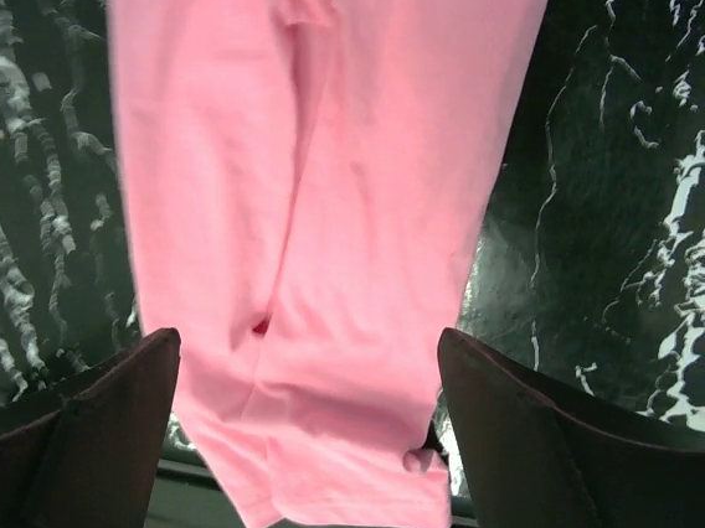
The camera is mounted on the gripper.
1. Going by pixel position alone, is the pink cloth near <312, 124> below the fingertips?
nope
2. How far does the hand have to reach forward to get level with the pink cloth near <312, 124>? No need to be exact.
about 16 cm
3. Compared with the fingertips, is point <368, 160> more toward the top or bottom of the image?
top
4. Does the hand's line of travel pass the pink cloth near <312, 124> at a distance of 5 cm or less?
yep
